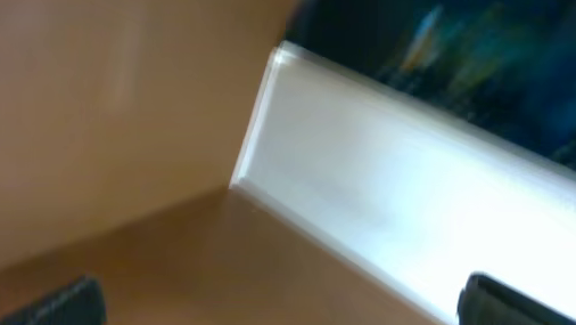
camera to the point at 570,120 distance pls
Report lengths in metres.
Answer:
1.093
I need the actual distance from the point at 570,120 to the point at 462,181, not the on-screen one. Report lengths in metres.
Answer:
0.613
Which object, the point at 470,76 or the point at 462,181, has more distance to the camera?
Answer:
point at 470,76
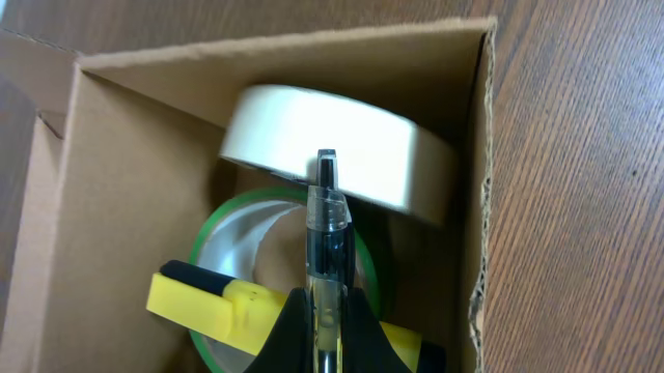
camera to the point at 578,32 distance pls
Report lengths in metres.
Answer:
0.160
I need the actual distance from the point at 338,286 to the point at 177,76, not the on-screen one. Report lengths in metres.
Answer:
0.093
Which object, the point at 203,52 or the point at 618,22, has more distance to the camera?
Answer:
point at 618,22
